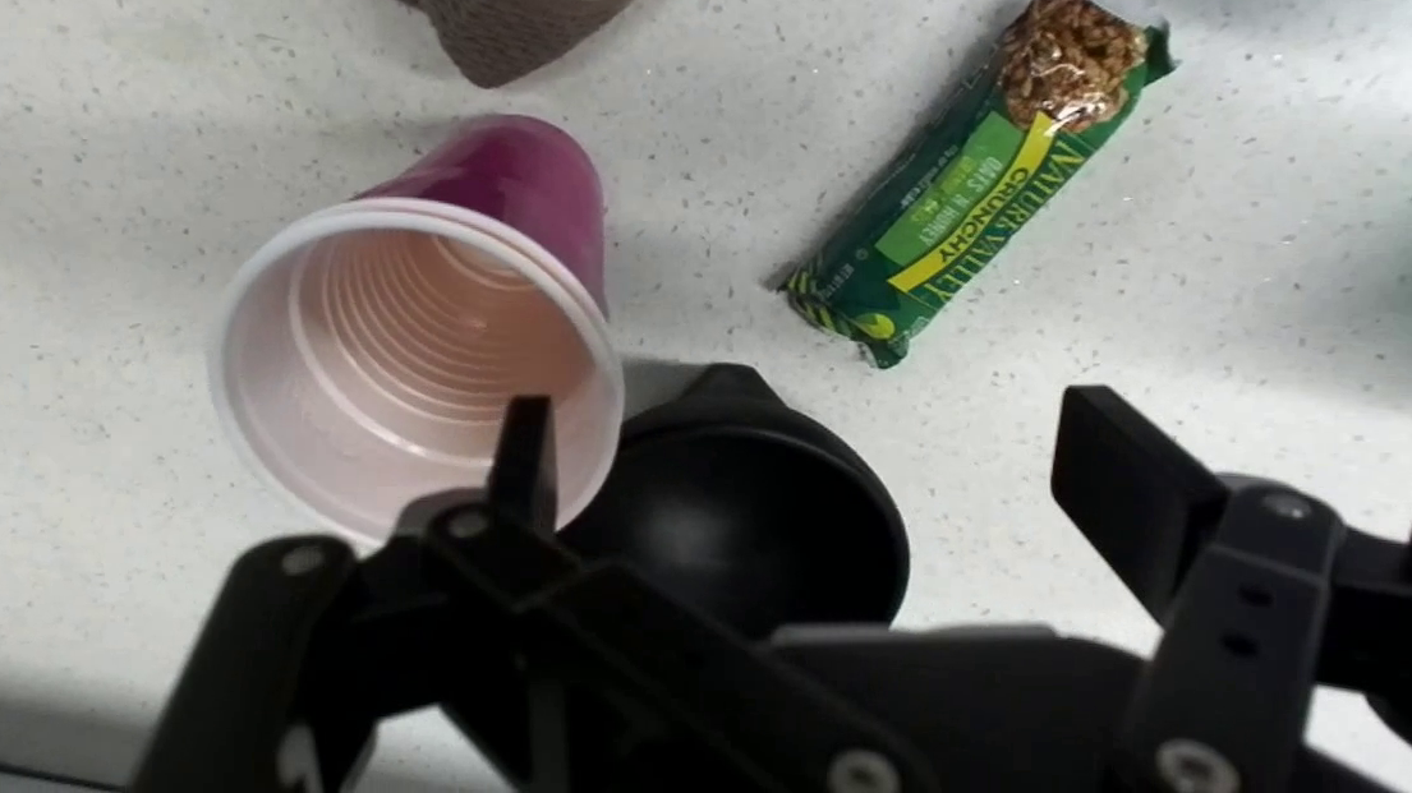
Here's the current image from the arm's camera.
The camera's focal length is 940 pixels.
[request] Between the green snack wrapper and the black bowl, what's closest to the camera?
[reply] green snack wrapper
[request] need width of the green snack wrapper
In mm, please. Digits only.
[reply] 42
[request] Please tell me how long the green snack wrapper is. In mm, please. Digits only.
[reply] 127
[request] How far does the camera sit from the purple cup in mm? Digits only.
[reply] 255
